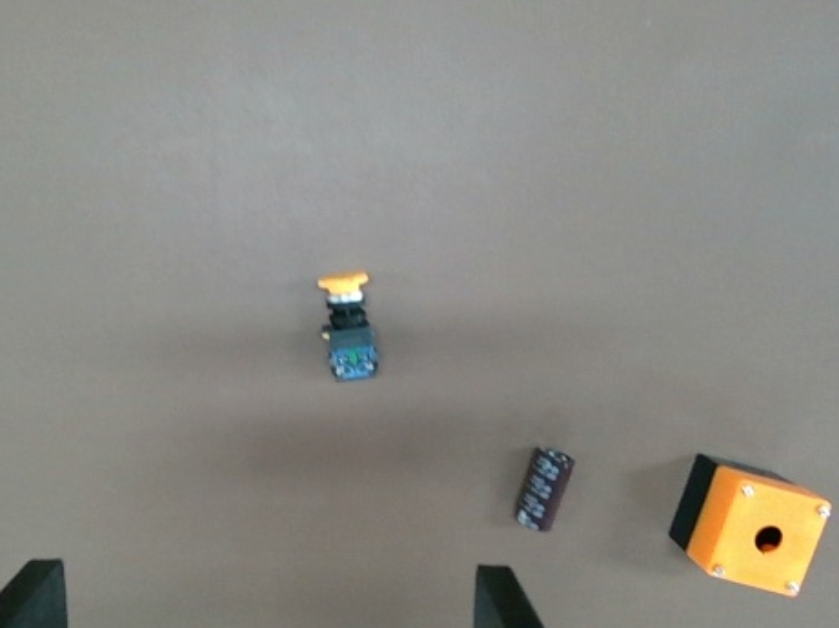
**Question:** Locate the orange-capped button with one point.
**Answer:** (350, 326)

